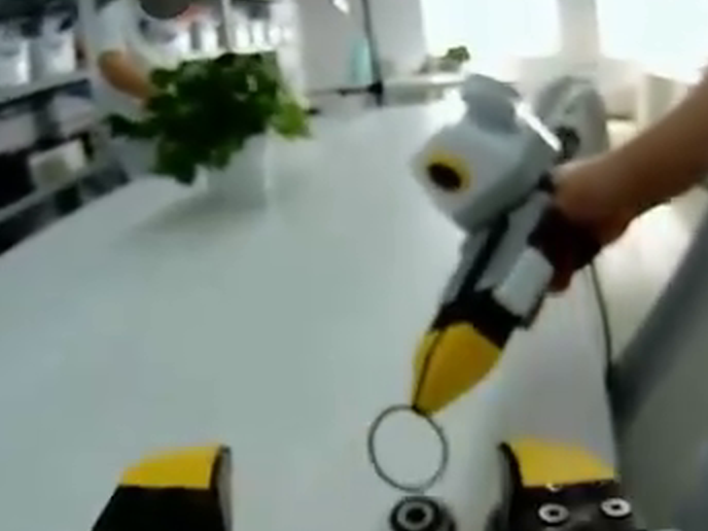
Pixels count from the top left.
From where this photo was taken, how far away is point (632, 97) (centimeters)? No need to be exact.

397

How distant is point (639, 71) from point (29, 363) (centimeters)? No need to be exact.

545

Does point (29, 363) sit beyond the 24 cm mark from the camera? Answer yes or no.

yes

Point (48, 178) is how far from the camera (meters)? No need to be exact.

1.96

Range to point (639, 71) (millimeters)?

3809

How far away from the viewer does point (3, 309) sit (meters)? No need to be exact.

0.56

